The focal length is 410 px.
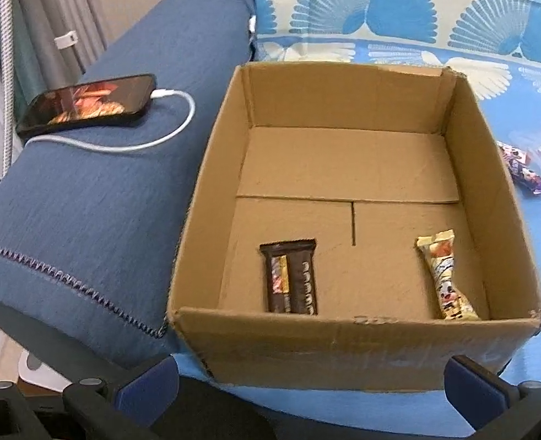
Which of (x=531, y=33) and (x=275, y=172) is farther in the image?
(x=531, y=33)

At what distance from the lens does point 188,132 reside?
40.8 centimetres

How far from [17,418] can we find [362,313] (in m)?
0.319

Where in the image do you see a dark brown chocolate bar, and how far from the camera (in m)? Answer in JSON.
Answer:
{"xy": [290, 278], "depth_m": 0.370}

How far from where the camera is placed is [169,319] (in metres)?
0.268

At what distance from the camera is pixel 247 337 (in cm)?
28.2

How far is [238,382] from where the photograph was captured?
13.63 inches

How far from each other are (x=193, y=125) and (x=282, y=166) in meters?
0.123

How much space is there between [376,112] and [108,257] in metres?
0.361

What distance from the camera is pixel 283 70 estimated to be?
473mm

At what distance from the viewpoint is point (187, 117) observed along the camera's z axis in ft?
1.214

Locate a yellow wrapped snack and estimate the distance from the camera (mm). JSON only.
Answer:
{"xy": [447, 275], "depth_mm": 339}

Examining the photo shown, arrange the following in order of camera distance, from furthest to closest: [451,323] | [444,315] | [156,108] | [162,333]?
[156,108] > [162,333] > [444,315] > [451,323]

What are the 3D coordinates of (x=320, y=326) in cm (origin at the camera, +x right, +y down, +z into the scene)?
(3.2, 6.9, 25.8)

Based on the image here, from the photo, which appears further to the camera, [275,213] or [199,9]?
[199,9]

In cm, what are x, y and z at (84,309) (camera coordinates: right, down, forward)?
(-14.3, 6.4, 28.4)

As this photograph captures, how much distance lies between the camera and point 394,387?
1.063 ft

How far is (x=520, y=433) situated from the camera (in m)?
0.062

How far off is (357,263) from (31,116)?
381 mm
